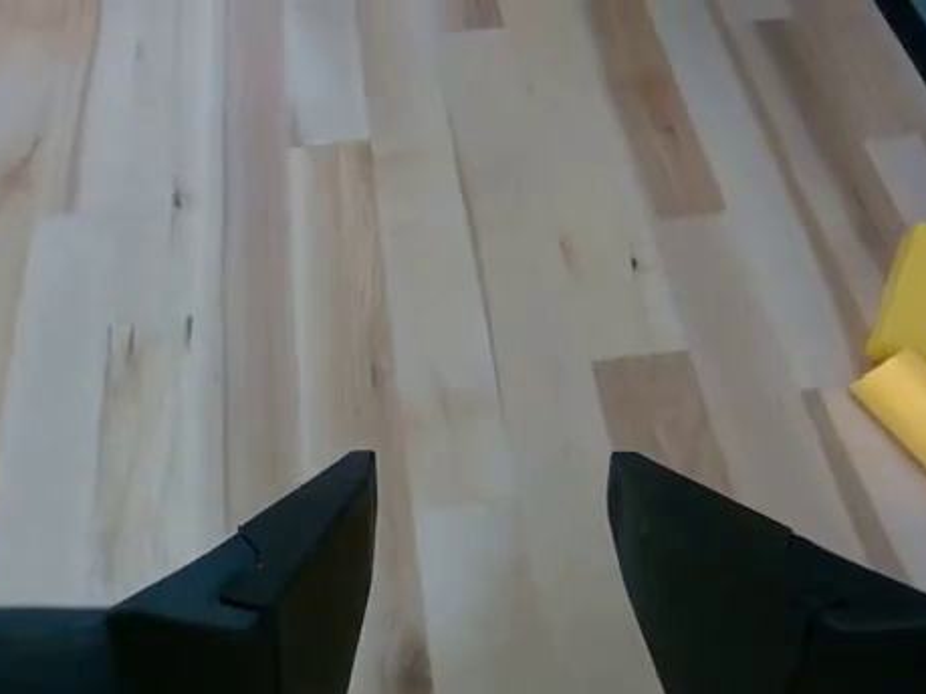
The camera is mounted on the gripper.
Distance between end-effector fingertips and the yellow block at [916, 402]? Report lengths in cm. around 23.5 cm
